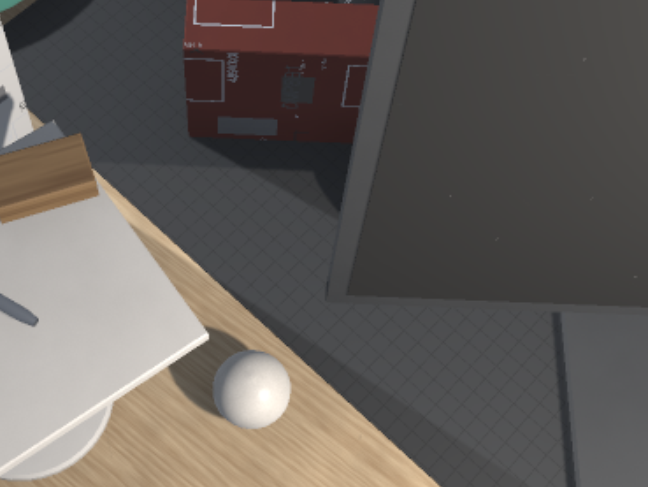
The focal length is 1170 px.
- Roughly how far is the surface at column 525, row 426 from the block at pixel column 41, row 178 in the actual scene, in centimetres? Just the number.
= 30.6
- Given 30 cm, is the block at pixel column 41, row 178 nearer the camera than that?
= no
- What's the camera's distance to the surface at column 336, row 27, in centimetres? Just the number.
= 65.6
